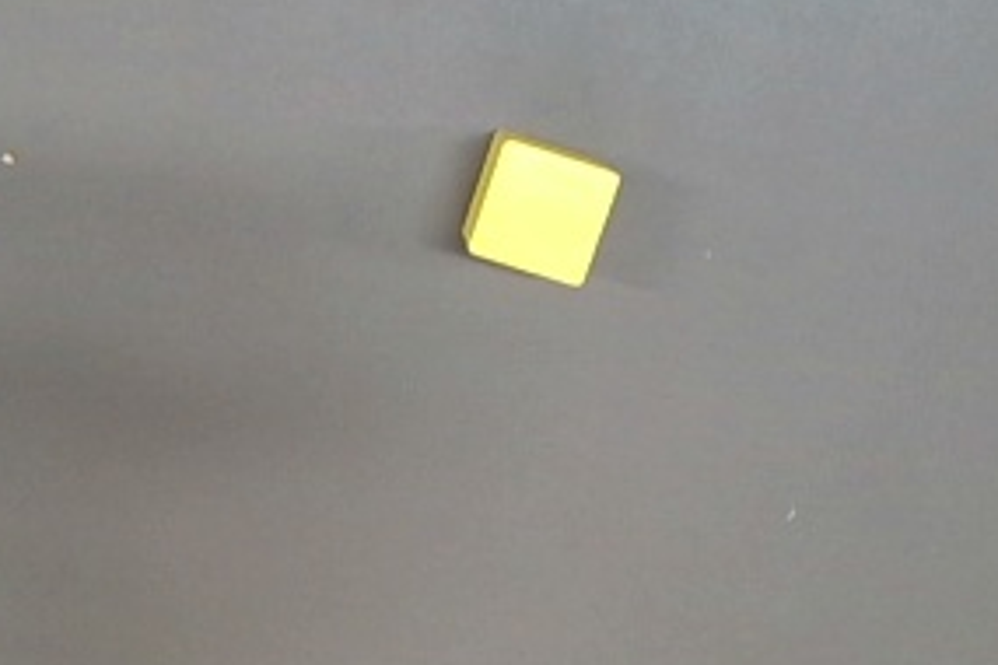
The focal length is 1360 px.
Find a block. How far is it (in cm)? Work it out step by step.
Position in the image: (544, 211)
Endpoints: (474, 190), (605, 230)
Size in pixels = √((605 - 474)² + (230 - 190)²) = 137 px
Physical size ≈ 5.5 cm
Depth = focal length · physical size / size in pixels = 1360 · 5.5 / 137 = 54.6 cm
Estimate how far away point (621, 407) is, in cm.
61.5
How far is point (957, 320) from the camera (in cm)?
59.9
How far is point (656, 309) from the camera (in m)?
0.604
